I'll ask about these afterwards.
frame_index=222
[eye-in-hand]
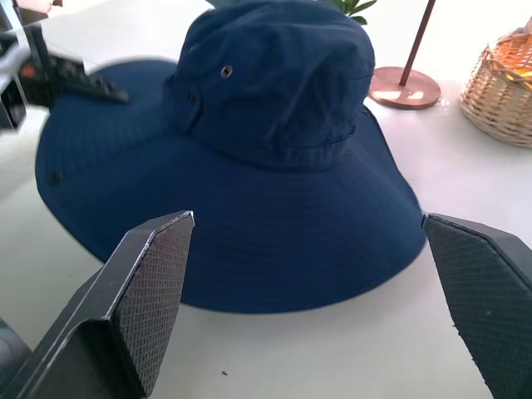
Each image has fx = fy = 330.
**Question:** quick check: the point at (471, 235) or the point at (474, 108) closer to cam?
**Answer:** The point at (471, 235).

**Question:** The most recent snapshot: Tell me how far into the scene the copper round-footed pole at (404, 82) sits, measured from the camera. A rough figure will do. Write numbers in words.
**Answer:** Fifty-one centimetres.

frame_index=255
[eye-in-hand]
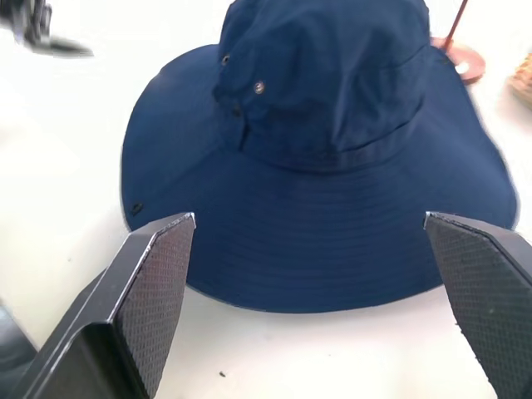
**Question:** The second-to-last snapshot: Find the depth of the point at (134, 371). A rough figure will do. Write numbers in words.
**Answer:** Six centimetres.

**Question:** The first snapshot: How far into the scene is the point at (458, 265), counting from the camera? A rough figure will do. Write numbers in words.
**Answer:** Eight centimetres.

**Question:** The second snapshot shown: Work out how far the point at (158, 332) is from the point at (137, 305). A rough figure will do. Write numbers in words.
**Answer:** One centimetre.

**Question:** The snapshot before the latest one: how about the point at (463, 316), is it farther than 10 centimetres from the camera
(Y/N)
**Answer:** N.

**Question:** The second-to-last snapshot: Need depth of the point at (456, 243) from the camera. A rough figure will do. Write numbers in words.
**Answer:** Eight centimetres.

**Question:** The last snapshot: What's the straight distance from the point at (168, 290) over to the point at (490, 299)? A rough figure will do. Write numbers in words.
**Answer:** Seven centimetres.

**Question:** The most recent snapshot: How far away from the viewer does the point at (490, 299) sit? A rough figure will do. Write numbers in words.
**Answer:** Seven centimetres.

